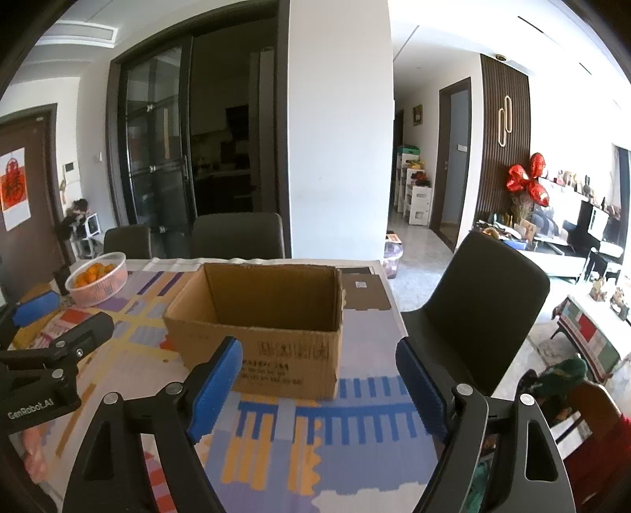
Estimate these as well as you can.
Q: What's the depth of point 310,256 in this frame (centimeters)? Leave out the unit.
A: 156.4
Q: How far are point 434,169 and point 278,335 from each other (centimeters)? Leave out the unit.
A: 354.4
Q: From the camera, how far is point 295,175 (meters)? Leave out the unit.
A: 1.323
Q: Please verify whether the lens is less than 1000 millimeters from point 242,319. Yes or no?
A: yes
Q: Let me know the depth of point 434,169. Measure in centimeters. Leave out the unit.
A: 296.8
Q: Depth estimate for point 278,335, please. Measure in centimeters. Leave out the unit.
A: 25.3
